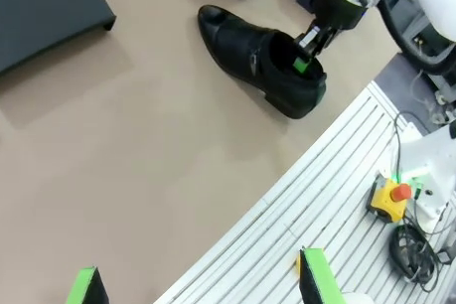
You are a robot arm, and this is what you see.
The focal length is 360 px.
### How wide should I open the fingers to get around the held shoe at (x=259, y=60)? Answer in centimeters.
10 centimeters

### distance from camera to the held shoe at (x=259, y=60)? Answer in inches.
21 inches

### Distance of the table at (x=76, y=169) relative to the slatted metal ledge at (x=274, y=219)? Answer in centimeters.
41 centimeters

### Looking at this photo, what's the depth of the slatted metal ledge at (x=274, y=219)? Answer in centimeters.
71 centimeters

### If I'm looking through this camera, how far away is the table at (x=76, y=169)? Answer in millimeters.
487 millimeters

